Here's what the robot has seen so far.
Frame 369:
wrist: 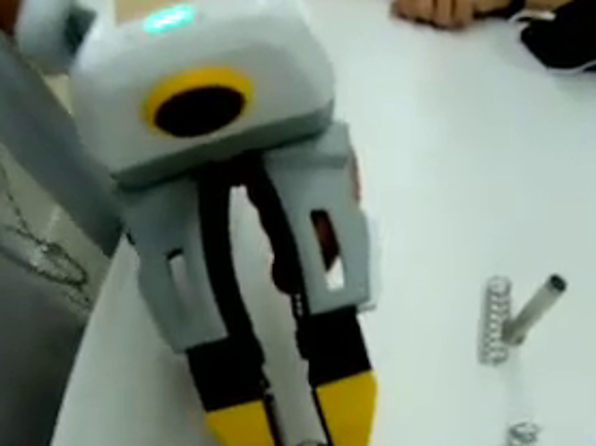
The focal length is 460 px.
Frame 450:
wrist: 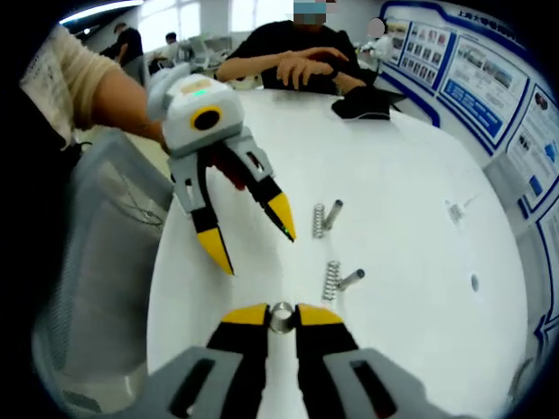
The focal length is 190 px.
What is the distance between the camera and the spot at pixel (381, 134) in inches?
about 18.1 in
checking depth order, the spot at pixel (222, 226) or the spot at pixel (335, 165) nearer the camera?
the spot at pixel (222, 226)
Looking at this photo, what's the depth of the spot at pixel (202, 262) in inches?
about 9.0 in
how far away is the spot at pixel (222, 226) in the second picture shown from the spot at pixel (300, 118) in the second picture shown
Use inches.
about 13.7 in
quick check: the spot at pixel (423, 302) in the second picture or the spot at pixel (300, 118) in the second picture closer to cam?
the spot at pixel (423, 302) in the second picture
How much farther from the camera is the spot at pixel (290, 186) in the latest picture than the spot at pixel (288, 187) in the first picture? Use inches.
6.5 in
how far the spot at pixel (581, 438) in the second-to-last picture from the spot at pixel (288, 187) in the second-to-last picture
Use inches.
about 8.4 in
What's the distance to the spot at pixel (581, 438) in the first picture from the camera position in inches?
about 7.7 in
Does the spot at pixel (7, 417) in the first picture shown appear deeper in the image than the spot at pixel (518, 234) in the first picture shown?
no
